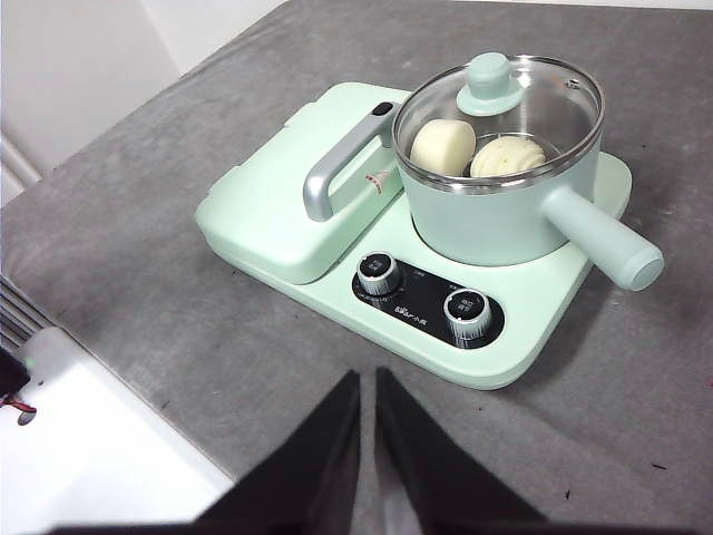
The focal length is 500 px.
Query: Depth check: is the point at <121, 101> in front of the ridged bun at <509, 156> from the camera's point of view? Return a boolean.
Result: False
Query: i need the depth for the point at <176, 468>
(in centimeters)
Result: 41.8 centimeters.
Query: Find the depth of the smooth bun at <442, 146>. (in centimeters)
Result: 41.1 centimeters.
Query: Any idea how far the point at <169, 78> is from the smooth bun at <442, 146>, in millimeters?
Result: 1410 millimeters.
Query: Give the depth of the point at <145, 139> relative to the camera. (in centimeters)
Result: 81.1 centimeters.
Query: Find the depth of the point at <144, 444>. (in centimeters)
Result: 44.1 centimeters.
